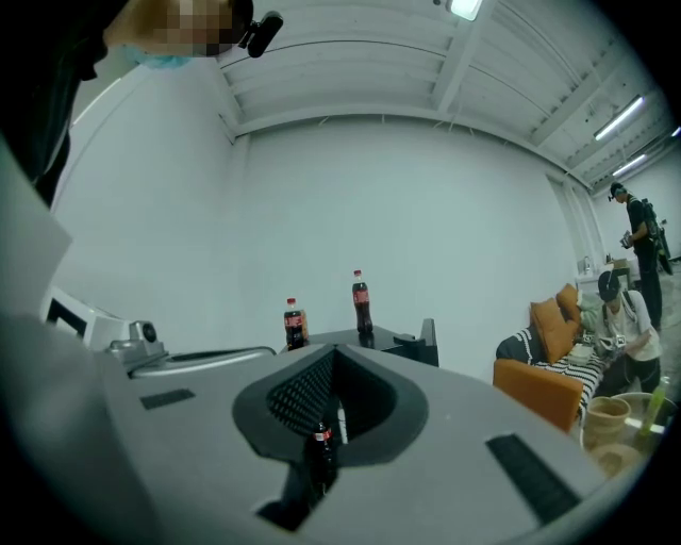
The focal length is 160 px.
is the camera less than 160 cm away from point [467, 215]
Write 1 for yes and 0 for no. 1
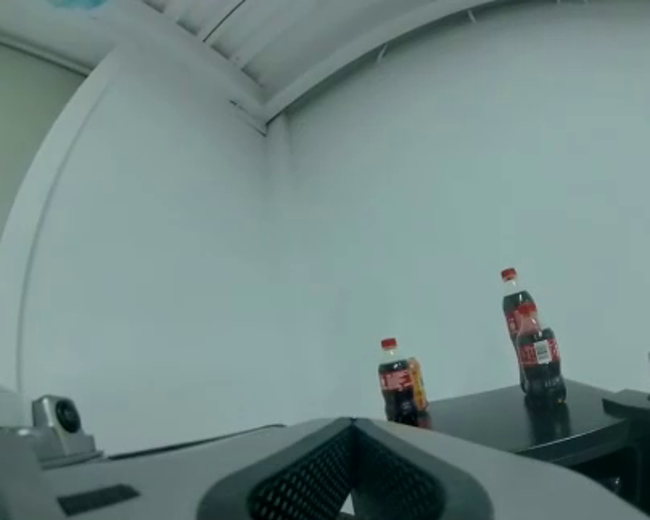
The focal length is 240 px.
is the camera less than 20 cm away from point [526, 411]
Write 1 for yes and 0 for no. 0
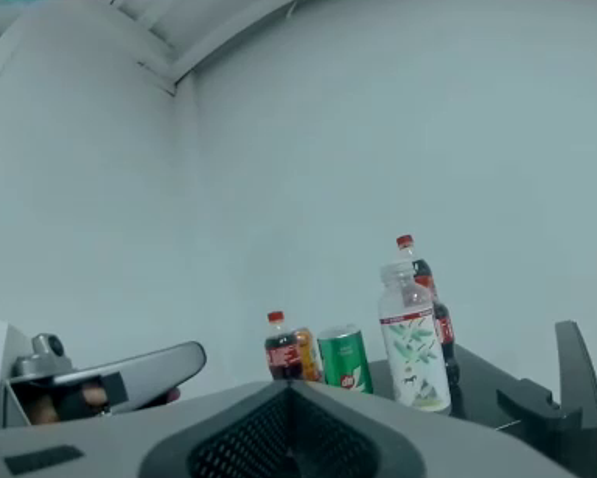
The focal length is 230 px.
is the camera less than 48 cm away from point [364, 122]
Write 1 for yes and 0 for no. 0
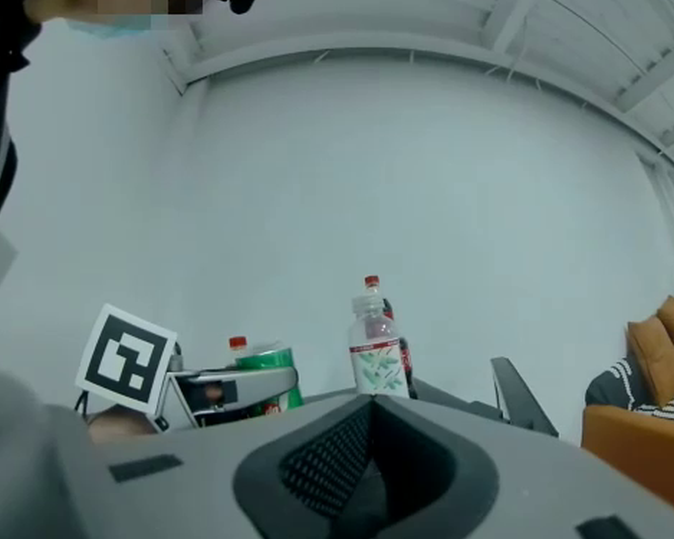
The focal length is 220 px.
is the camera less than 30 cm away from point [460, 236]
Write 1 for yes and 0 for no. 0
